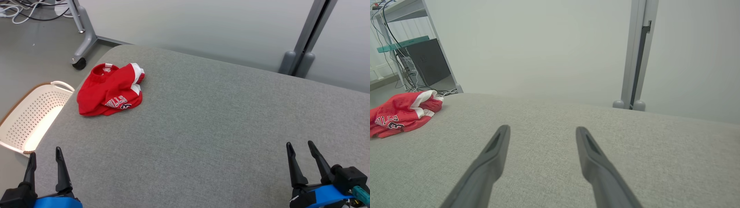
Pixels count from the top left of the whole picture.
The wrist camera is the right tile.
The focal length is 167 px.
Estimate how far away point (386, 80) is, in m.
2.335
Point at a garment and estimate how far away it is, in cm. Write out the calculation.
Position in the image: (398, 113)
Opposite edges: (395, 94), (404, 131)
Size in the image = sqrt((404 - 395)^2 + (131 - 94)^2) = 38 px
Actual size ≈ 8.9 cm
Distance = focal length * actual size / size in the image = 167 * 8.9 / 38 = 39.1 cm
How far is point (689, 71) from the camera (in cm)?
48.3
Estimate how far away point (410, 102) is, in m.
0.389
